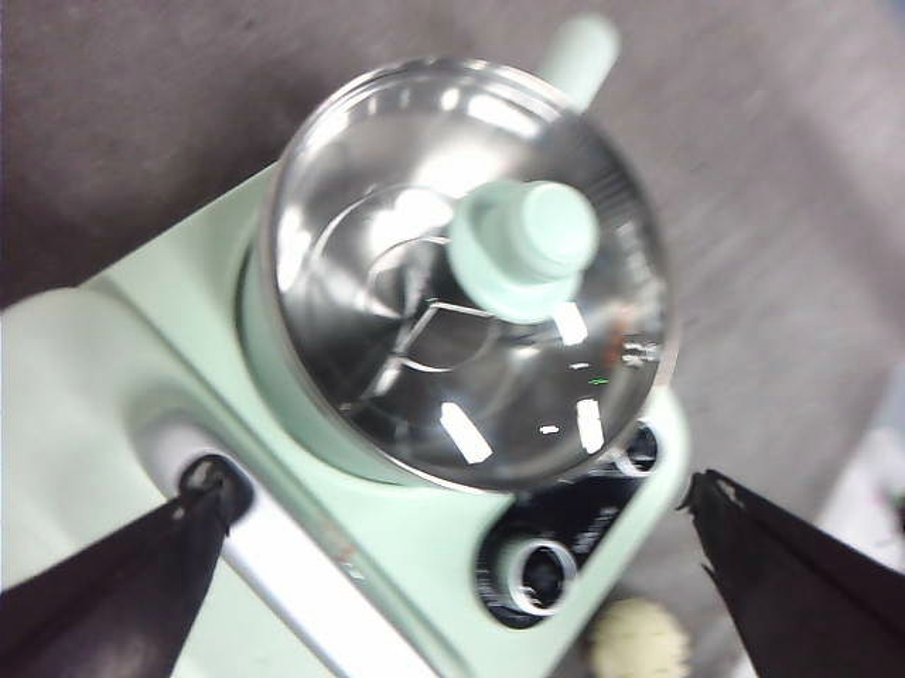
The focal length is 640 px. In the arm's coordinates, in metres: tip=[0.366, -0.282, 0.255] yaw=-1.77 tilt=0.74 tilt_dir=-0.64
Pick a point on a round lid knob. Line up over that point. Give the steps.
Round lid knob: at (526, 250)
Where the gripper would land: (324, 519)
Gap right in the picture ≈ 0.032 m
Gap up in the picture ≈ 0.073 m
Picture right, in the arm's axes = (cos(yaw), sin(yaw)) = (cos(-1.77), sin(-1.77)) = (-0.198, -0.980)
Picture up, in the arm's axes = (-sin(yaw), cos(yaw)) = (0.980, -0.198)
Move = gap right × picture right + gap up × picture up = 0.032 × (-0.198, -0.980) + 0.073 × (0.980, -0.198) = (0.065, -0.046) m
Target = tip + move = (0.366, -0.282) + (0.065, -0.046) = (0.431, -0.328) m
Distance to move = √(0.065² + (-0.046)²) = 0.080 m
Already lined up (within 0.02 m)? 0.080 ≥ 0.02, so no
